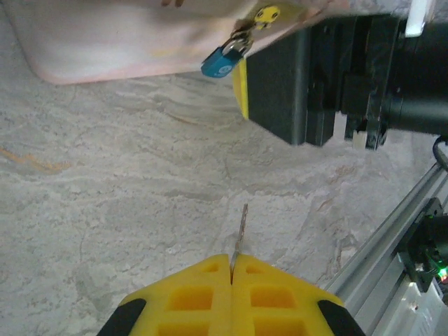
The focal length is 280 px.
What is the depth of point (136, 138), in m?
0.18
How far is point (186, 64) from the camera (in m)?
0.20
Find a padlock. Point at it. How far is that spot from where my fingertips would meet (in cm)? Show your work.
Where the fingertips would meet: pixel (228, 269), depth: about 9.3 cm
Padlock: pixel (225, 59), depth: about 13.4 cm
Forward = object depth - fingertip depth = 13.4 - 9.3 = 4.1 cm
Right of the fingertips: about -0.1 cm
Down from the fingertips: about -8.8 cm
Total distance = sqrt(forward^2 + right^2 + down^2) = sqrt(4.1^2 + (-0.1)^2 + (-8.8)^2) = 9.7 cm
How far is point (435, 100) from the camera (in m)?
0.11
